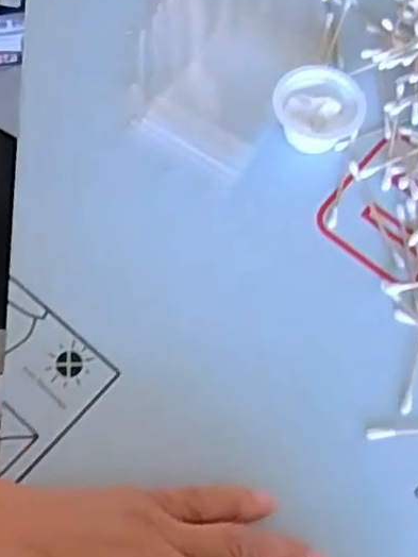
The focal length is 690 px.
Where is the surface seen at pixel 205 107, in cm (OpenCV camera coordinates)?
(-0.2, -10.7, 42.6)

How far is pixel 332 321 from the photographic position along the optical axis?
387 mm

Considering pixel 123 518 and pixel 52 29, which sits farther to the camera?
pixel 52 29

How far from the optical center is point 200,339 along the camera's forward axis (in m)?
0.386

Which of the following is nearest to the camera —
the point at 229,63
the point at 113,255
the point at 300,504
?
the point at 300,504

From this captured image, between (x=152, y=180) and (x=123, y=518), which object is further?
(x=152, y=180)

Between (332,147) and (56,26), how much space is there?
20.2 centimetres

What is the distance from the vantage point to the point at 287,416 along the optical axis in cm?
36.9

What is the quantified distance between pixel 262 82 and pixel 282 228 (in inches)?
4.01

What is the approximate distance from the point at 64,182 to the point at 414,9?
0.838 feet

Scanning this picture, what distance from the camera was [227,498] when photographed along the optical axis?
33.4 centimetres

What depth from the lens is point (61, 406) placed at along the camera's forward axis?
0.358m

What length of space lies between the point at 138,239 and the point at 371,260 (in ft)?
0.443

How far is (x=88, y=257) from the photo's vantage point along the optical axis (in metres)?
0.399

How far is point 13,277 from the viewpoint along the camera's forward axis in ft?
1.257

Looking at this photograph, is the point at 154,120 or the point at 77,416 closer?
the point at 77,416

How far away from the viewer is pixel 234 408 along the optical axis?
1.222ft

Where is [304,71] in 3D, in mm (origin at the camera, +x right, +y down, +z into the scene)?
(58, -126, 414)

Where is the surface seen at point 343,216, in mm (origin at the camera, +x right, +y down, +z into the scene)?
(79, -37, 408)

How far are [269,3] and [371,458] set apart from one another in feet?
0.993

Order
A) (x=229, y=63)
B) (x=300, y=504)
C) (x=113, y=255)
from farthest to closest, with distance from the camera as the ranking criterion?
1. (x=229, y=63)
2. (x=113, y=255)
3. (x=300, y=504)

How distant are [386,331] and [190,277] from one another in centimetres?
11.1

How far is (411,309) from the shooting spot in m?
0.384
